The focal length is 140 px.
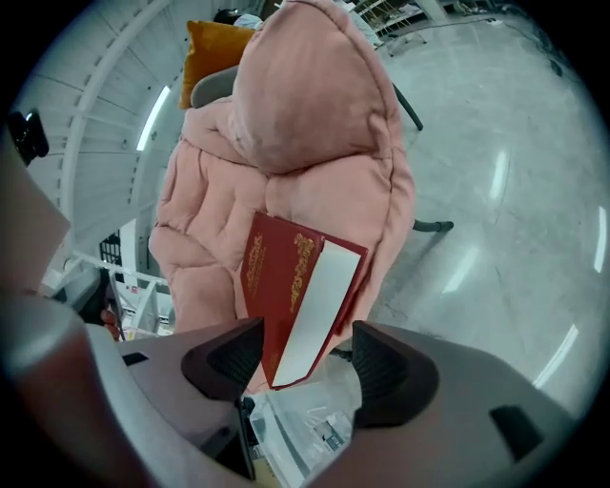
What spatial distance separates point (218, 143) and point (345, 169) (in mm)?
452

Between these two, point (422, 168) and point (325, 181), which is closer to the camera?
point (325, 181)

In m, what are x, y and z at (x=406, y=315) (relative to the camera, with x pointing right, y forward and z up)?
(0.326, 0.380, -0.221)

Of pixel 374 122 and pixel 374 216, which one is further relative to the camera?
pixel 374 216

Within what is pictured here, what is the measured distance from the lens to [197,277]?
39.0cm

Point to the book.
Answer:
[277, 277]

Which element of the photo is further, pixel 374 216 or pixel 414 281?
pixel 414 281

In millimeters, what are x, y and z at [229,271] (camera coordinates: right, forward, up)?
(-270, 468, -84)

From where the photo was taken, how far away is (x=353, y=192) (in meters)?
0.129

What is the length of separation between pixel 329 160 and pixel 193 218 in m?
0.595

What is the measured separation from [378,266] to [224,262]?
50.3 cm

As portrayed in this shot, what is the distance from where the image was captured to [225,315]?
31.4 centimetres

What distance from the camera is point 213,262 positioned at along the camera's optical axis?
48.1 centimetres

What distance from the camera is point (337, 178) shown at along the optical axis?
137 millimetres

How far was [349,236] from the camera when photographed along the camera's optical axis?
0.136m

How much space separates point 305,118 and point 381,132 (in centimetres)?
6.6

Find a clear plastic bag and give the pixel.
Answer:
(305,411)

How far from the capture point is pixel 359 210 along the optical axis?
5.07 inches

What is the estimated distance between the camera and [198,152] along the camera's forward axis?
0.419m
